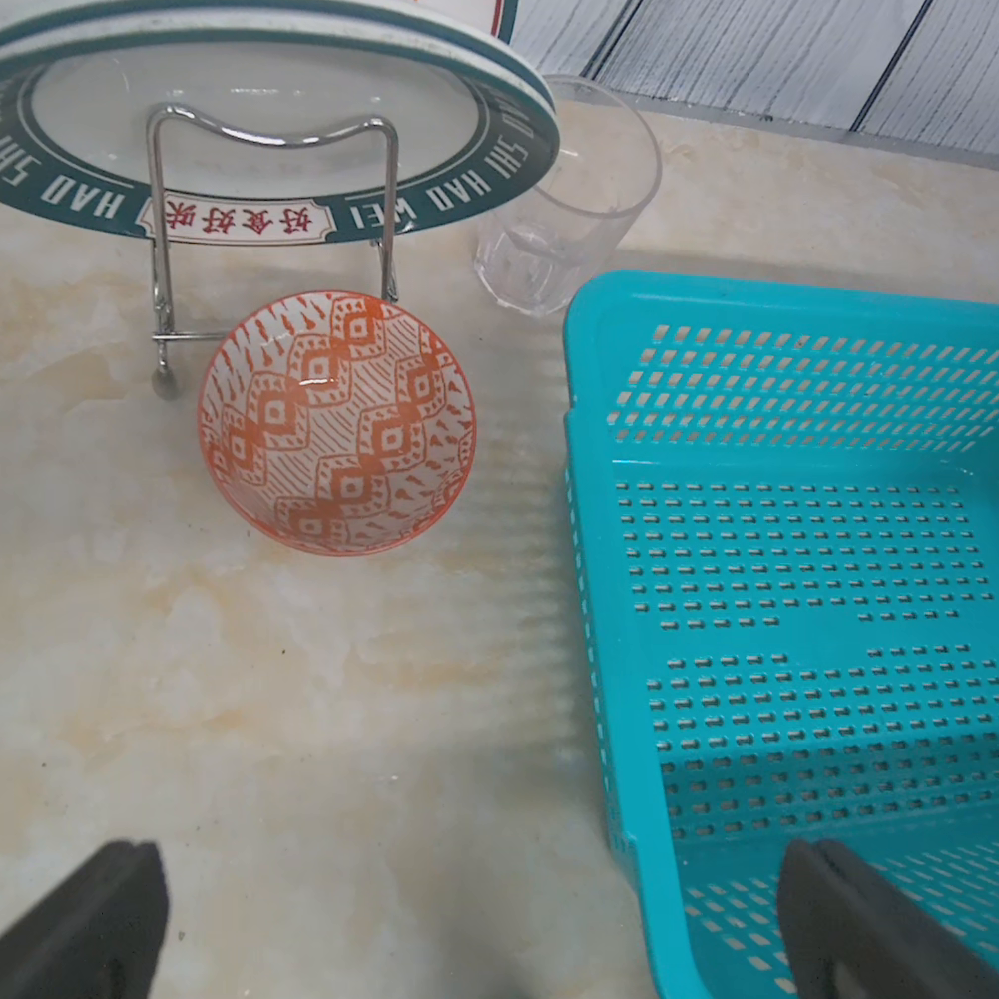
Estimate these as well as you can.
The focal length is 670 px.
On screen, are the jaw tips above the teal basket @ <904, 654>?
no
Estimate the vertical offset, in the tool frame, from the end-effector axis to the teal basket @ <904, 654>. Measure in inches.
down 6 inches
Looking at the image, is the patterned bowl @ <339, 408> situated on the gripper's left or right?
left
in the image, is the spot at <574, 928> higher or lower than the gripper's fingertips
lower
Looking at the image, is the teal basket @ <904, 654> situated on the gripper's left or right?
right
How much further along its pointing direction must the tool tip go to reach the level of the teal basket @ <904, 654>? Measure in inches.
around 9 inches
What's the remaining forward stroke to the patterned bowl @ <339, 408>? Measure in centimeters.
around 25 centimeters
